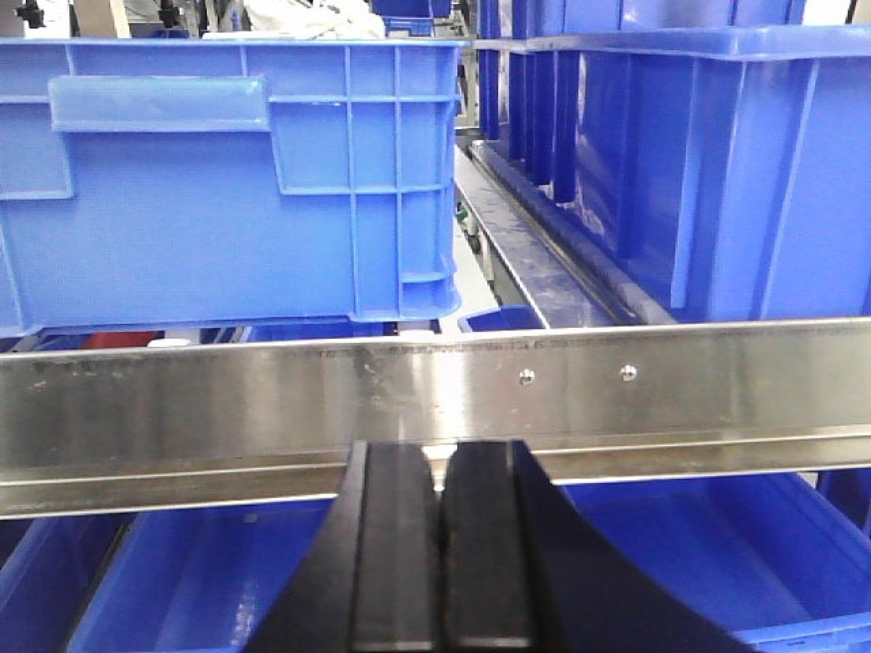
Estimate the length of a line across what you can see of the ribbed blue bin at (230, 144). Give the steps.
Actual size: about 15.9 cm
Endpoints: (230, 41), (230, 324)
Apparent size = 324 - 41 = 283 px
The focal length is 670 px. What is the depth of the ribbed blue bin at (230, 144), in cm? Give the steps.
Depth = focal length * actual size / apparent size = 670 * 15.9 / 283 = 37.6 cm
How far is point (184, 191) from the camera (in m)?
0.367
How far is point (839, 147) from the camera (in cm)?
34.9
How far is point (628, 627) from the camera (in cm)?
6.7
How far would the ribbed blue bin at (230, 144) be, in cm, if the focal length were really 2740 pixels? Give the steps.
Depth = focal length * actual size / apparent size = 2740 * 15.9 / 283 = 153.9 cm
